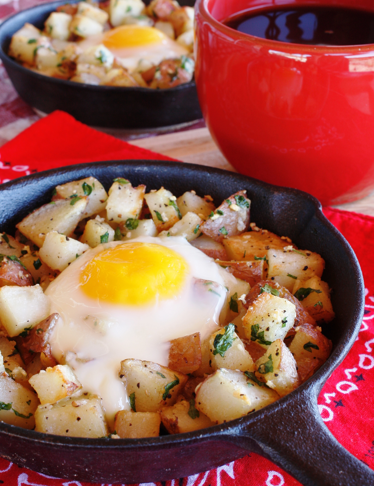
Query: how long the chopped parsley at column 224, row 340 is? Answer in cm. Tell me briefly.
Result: Roughly 1.3 cm at its longest.
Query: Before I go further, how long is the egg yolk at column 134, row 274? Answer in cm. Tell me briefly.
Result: 4.0 cm or so.
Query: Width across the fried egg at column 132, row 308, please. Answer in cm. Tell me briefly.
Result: Around 6.8 cm, I'd say.
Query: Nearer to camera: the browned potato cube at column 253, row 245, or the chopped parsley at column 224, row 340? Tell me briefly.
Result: Going with the chopped parsley.
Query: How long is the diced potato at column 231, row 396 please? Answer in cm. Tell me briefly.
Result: 2.6 cm.
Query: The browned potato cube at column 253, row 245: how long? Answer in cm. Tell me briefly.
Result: Around 2.8 cm, longest side.
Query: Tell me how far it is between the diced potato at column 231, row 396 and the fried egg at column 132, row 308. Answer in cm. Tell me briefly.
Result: Best guess: 5.5 cm.
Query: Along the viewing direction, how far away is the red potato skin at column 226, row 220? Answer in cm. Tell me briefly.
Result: Estimated at 30.8 cm.
